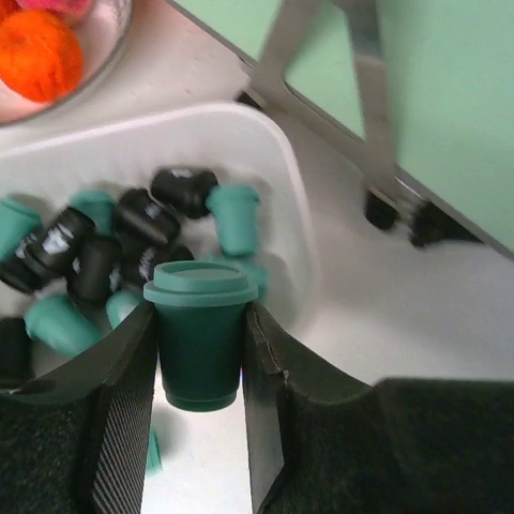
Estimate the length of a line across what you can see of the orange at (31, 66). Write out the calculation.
Physical span ≈ 6.5 cm
Opposite edges: (15, 91), (61, 21)
Span in the image = √((61 − 15)² + (91 − 21)²) = 84 px
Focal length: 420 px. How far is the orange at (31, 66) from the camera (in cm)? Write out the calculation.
Depth = focal length × physical span ÷ span in the image = 420 × 6.5 ÷ 84 = 32.5 cm
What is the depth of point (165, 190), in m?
0.288
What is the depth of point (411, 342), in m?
0.254
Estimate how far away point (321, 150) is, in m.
0.306
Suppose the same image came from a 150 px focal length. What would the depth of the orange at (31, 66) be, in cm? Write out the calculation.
Depth = focal length × physical span ÷ span in the image = 150 × 6.5 ÷ 84 = 11.6 cm
